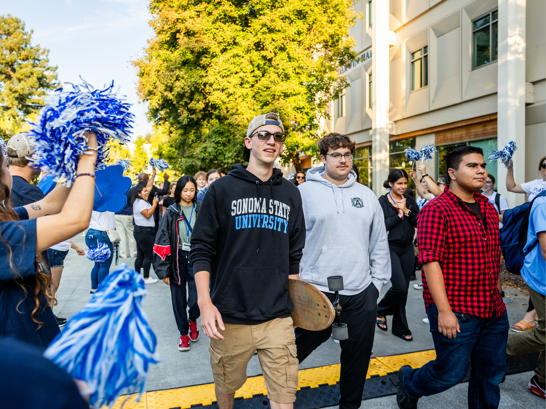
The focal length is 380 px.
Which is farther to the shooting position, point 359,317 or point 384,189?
point 384,189

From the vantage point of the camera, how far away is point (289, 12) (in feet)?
46.7

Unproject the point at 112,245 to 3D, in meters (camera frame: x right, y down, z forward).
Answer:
(-2.89, 0.73, 6.82)

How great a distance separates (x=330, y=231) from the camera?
3.07 metres

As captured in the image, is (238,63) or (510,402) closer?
(510,402)

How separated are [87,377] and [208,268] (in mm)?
1619

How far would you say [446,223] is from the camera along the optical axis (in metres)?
2.73

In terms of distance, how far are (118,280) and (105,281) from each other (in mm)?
59

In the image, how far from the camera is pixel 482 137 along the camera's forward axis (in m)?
11.9

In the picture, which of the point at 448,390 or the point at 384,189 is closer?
the point at 448,390

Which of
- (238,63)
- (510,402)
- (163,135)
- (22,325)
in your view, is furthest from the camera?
(163,135)

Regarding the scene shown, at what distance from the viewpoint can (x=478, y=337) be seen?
274 cm

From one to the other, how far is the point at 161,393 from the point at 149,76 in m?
16.4

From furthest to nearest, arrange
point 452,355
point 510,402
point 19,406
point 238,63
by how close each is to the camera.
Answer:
1. point 238,63
2. point 510,402
3. point 452,355
4. point 19,406

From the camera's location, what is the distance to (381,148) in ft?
53.6

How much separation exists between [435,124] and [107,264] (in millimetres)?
12179

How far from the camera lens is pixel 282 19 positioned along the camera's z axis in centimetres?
1462

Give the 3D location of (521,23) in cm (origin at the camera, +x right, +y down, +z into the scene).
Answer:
(638, -466, 975)

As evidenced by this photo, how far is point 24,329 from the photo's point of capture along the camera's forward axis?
4.68ft

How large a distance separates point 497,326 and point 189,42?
14.5 metres

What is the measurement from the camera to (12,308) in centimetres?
140

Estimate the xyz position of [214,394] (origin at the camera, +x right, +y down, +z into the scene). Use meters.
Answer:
(-0.52, 1.70, 3.39)

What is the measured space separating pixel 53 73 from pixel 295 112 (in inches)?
1434
